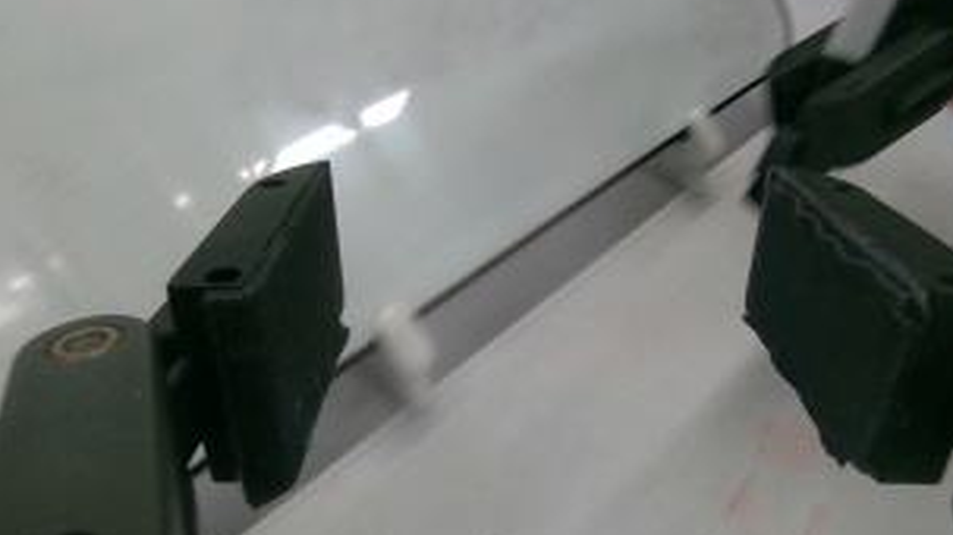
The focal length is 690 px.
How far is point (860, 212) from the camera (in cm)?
9.1
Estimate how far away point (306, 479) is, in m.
0.21
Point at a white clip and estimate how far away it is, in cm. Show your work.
Position in the image: (407, 347)
Edge pixels: (378, 354), (435, 354)
Size in pixels = 435 − 378 = 57 px
True size ≈ 1.7 cm
Distance from the camera = focal length × true size ÷ size in pixels = 690 × 1.7 ÷ 57 = 20.6 cm
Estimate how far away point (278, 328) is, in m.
0.08
